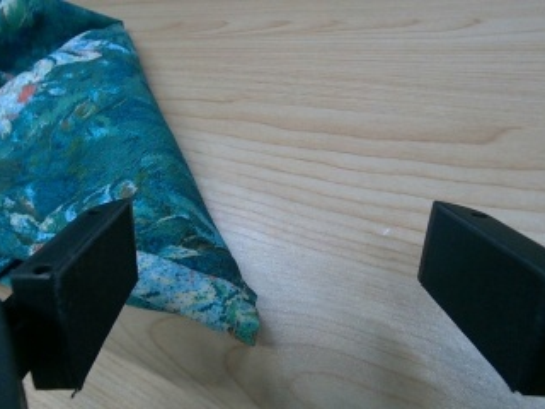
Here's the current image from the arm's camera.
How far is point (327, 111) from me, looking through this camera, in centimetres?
19.2 cm.
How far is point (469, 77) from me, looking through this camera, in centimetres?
19.3 cm.
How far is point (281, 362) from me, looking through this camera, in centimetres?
11.6 cm.
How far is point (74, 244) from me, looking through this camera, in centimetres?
6.7 cm.
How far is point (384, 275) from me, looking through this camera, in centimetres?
13.0 cm.
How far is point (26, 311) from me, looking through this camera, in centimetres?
5.9 cm.
